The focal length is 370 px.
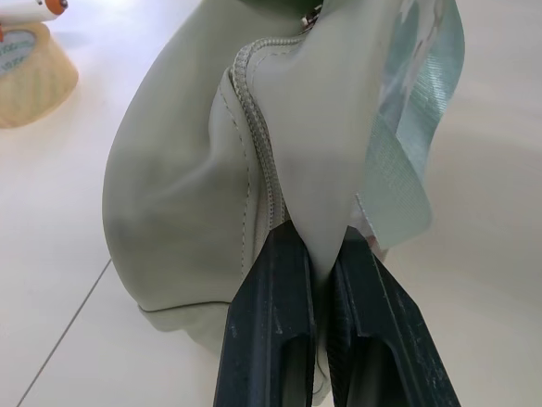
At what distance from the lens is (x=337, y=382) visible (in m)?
0.069

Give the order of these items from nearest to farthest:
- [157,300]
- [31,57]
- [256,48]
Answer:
1. [256,48]
2. [157,300]
3. [31,57]

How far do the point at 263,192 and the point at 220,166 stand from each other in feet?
0.044

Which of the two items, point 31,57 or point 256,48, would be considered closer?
point 256,48

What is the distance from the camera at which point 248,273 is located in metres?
0.069

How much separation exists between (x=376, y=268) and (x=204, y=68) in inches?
3.00

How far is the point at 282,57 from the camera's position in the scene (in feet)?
0.302

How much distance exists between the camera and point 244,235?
10.9 centimetres

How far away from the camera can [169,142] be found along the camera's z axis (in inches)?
4.03

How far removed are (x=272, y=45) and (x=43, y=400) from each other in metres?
0.238

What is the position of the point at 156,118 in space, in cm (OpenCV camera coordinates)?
(-3.2, -2.4, 10.4)

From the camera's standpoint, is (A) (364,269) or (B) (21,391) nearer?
(A) (364,269)

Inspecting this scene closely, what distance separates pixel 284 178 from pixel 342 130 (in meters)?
0.017

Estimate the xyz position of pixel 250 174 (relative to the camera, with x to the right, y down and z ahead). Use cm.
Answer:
(-0.5, -0.8, 9.9)

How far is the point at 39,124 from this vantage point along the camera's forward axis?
1.167 feet

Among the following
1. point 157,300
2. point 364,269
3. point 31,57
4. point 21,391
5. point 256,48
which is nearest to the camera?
point 364,269

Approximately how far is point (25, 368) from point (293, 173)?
0.242 metres

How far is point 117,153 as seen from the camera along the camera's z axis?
106 mm

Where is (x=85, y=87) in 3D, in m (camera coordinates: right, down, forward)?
(-0.189, -0.118, 0.375)

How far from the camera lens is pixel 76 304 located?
24.4 cm

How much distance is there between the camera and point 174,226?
0.104 meters

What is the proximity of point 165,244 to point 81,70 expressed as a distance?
1.198 ft

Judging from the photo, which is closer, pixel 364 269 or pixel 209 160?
pixel 364 269
